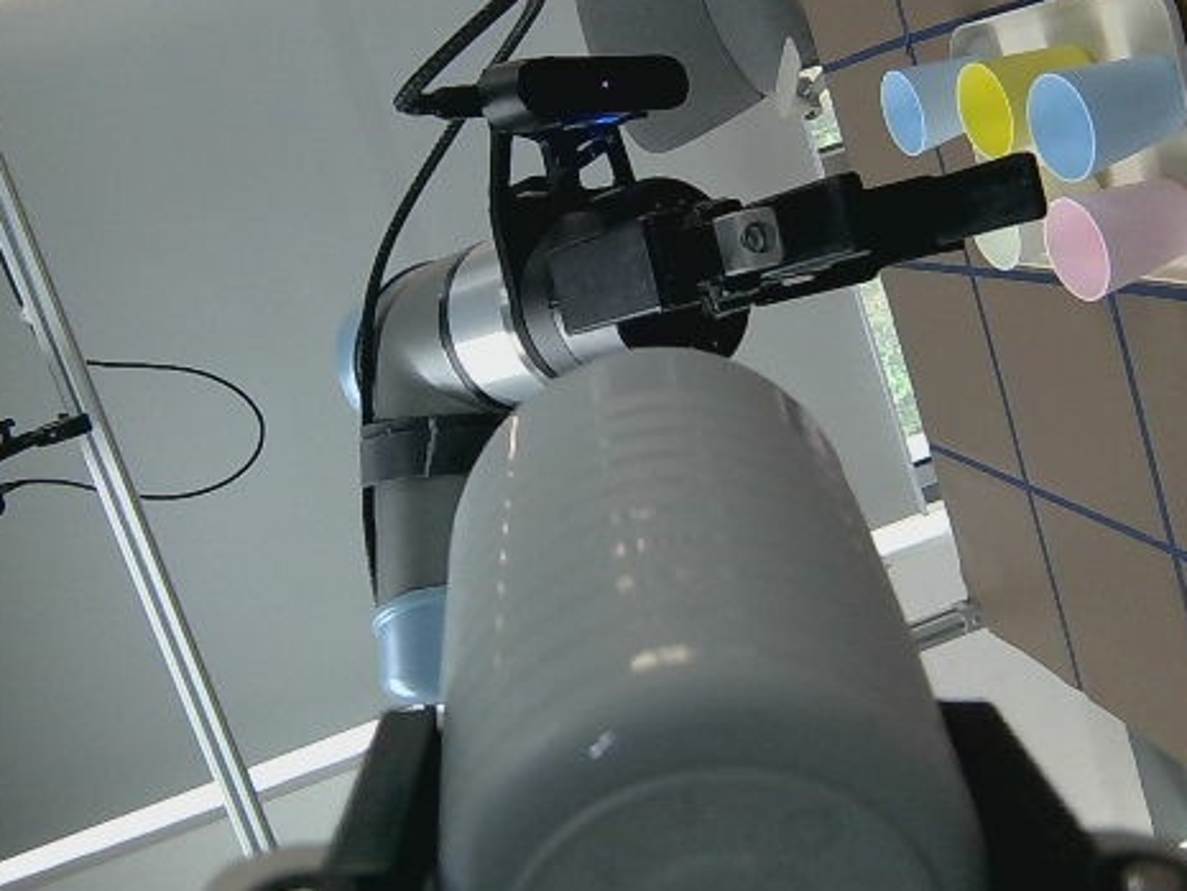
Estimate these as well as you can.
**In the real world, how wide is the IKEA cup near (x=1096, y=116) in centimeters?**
6.7 cm or so.

